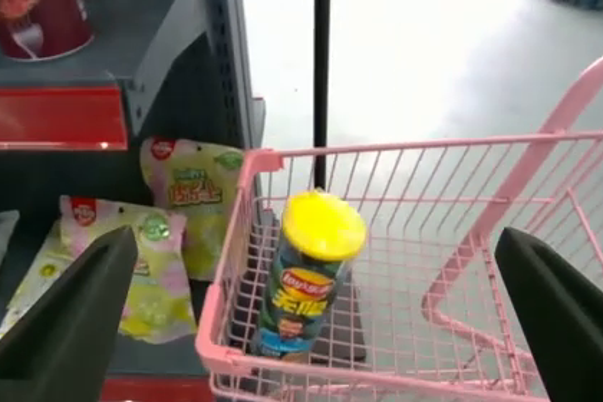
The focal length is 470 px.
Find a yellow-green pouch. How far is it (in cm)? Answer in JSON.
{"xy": [191, 170], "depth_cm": 66.0}
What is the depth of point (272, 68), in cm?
220.6
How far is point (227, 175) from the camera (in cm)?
65.2
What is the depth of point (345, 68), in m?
2.268
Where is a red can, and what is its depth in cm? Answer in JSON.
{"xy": [42, 29], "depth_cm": 32.2}
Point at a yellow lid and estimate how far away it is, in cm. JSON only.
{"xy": [323, 223], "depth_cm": 37.1}
